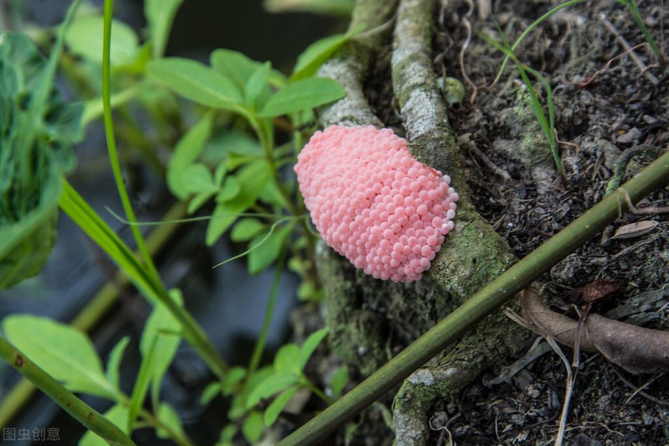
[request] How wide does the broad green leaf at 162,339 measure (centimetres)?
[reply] That'd be about 1.1 centimetres.
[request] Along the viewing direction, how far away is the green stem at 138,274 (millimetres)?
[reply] Roughly 244 millimetres.
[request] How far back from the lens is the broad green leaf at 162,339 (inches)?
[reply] The broad green leaf at 162,339 sits about 10.6 inches away.
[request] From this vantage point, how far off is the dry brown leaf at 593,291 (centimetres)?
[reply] Looks like 20.8 centimetres.
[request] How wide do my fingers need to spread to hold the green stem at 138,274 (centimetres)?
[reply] Something like 0.4 centimetres.
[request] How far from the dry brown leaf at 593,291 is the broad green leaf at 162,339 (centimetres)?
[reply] They're about 12.9 centimetres apart.
